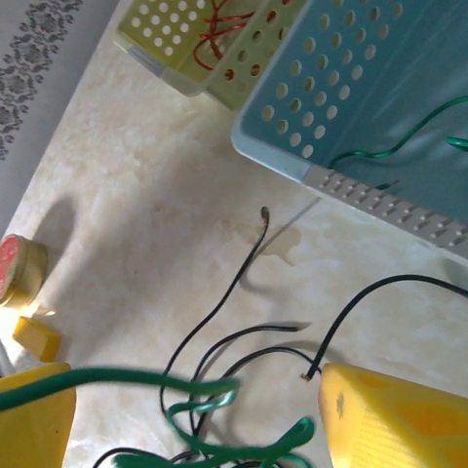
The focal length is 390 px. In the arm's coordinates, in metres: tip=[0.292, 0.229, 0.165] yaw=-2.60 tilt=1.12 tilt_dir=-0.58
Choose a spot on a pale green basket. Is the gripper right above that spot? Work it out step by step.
Pale green basket: at (159, 31)
Going straight down, the gripper lands at: (395, 411)
Error right in the picture ≈ -0.134 m
Error up in the picture ≈ 0.377 m
Picture right, in the arm's axes = (cos(yaw), sin(yaw)) = (cos(-2.60), sin(-2.60)) = (-0.857, -0.516)
Picture up, in the arm's axes = (-sin(yaw), cos(yaw)) = (0.516, -0.857)
Move = error right * picture right + error up * picture up = -0.134 * (-0.857, -0.516) + 0.377 * (0.516, -0.857) = (0.309, -0.254) m
New position = tip + move = (0.292, 0.229) + (0.309, -0.254) = (0.601, -0.025) m
Distance to move = sqrt(0.309^2 + (-0.254)^2) = 0.400 m
Lined up (within 0.02 m)? 0.400 >= 0.02, so no
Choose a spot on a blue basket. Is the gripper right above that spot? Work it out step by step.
Blue basket: at (361, 68)
Going straight down, the gripper lands at: (395, 411)
Error right in the picture ≈ 0.035 m, ignoring height (the point only appears left of the landing spot because of the viewpoint)
Error up in the picture ≈ 0.200 m
Picture right, in the arm's axes = (cos(yaw), sin(yaw)) = (cos(-2.60), sin(-2.60)) = (-0.857, -0.516)
Picture up, in the arm's axes = (-sin(yaw), cos(yaw)) = (0.516, -0.857)
Move = error right * picture right + error up * picture up = 0.035 * (-0.857, -0.516) + 0.200 * (0.516, -0.857) = (0.073, -0.189) m
New position = tip + move = (0.292, 0.229) + (0.073, -0.189) = (0.365, 0.040) m
Distance to move = sqrt(0.073^2 + (-0.189)^2) = 0.203 m
Lined up (within 0.02 m)? 0.203 >= 0.02, so no
